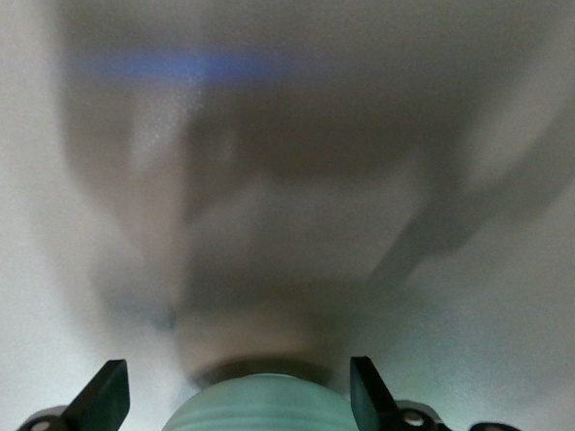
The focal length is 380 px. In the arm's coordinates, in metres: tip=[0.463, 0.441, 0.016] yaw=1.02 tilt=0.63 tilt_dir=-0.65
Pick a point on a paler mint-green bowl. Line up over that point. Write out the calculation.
Paler mint-green bowl: pixel (257, 415)
Where the gripper would land: (244, 326)
Gap right in the picture: about 0.008 m
Gap up in the picture: about -0.014 m
Picture right, in the arm's axes = (cos(yaw), sin(yaw)) = (cos(1.02), sin(1.02)) = (0.523, 0.852)
Picture up, in the arm's axes = (-sin(yaw), cos(yaw)) = (-0.852, 0.523)
Move = gap right * picture right + gap up * picture up = 0.008 * (0.523, 0.852) + (-0.014) * (-0.852, 0.523) = (0.016, -0.001) m
Target = tip + move = (0.463, 0.441) + (0.016, -0.001) = (0.479, 0.440) m
Length of the move = sqrt(0.016^2 + (-0.001)^2) = 0.016 m
Lined up before the move (within 0.02 m)? 0.016 < 0.02, so yes
